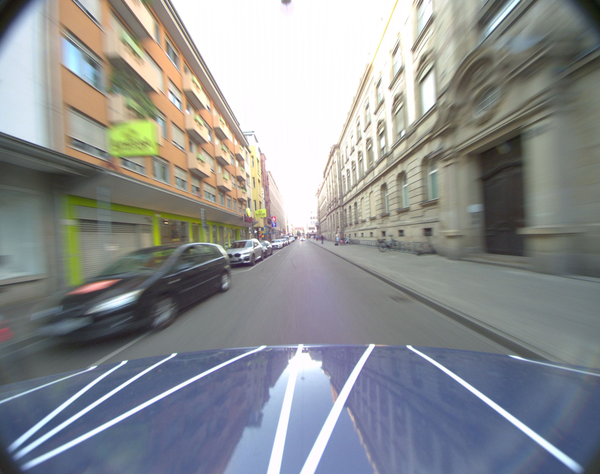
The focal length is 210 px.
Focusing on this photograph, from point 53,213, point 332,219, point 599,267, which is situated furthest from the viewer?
point 332,219

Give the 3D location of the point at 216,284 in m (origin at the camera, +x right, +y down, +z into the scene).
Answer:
(-2.37, 1.25, 5.87)

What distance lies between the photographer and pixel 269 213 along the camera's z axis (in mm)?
50452

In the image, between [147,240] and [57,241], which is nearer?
[57,241]

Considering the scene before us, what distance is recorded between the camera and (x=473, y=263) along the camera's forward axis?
812 centimetres

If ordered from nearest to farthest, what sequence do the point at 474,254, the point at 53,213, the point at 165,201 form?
the point at 53,213 < the point at 474,254 < the point at 165,201

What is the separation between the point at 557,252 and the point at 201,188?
18.9 metres

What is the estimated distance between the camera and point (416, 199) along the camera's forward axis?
13.8m

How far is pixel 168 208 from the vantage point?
1127 cm

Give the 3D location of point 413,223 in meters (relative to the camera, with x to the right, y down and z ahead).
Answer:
(7.42, -1.04, 13.93)

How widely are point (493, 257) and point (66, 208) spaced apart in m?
15.4

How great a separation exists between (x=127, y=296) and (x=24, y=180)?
6371mm

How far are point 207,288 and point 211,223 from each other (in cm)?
1421

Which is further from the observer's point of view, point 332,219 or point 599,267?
point 332,219

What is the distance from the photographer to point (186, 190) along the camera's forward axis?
1473 cm

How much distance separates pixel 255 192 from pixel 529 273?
32.8 metres

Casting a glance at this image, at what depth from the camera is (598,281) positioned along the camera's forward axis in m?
4.91

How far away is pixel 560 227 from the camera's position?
17.6 ft

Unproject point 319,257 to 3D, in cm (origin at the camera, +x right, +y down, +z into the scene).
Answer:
(144, 140, 1677)

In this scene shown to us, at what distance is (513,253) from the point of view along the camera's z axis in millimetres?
7326

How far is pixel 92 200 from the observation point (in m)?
7.75

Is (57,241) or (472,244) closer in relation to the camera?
(57,241)

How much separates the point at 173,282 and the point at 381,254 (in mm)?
13172
